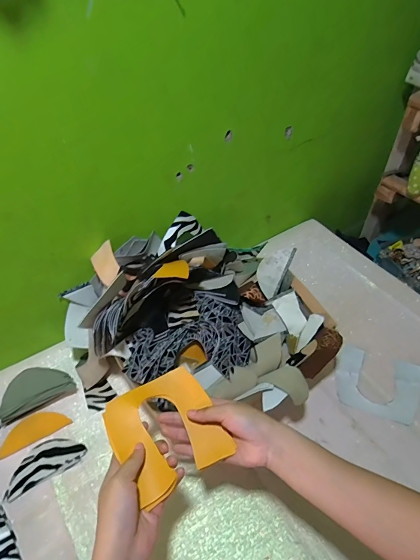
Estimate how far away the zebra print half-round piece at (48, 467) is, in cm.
53.6
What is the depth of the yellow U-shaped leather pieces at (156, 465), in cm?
41.0
